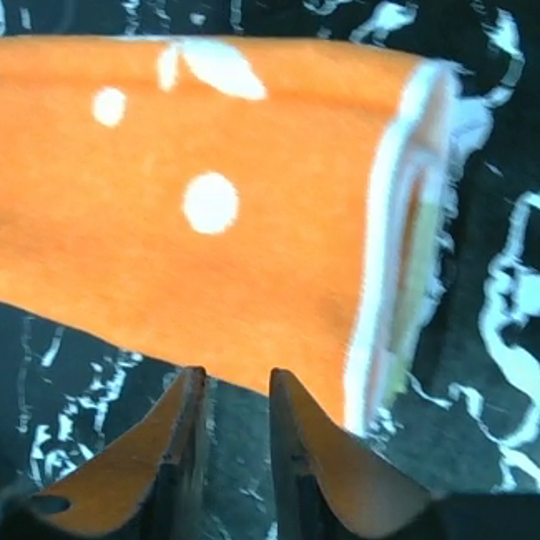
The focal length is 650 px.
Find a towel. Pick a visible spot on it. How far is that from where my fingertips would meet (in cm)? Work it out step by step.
Where the fingertips would meet: at (236, 384), depth ≈ 14.9 cm
Towel: at (171, 243), depth ≈ 26.9 cm
Ahead = object depth − fingertip depth = 26.9 − 14.9 = 12.0 cm
Right of the fingertips ≈ -2.8 cm
Down from the fingertips ≈ -4.3 cm
Distance = √(ahead² + right² + down²) = √(12.0² + (-2.8)² + (-4.3)²) = 13.1 cm
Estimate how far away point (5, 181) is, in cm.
31.1
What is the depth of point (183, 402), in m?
0.122
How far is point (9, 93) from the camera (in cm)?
29.8
